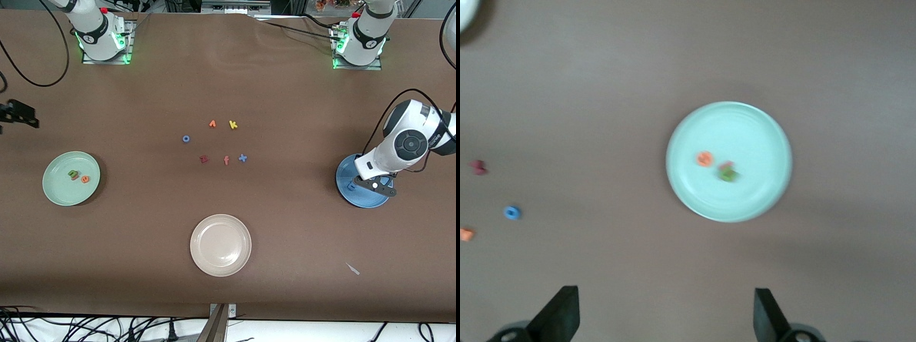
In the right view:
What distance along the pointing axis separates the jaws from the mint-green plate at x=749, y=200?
13.8 in.
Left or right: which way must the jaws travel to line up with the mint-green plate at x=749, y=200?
Right.
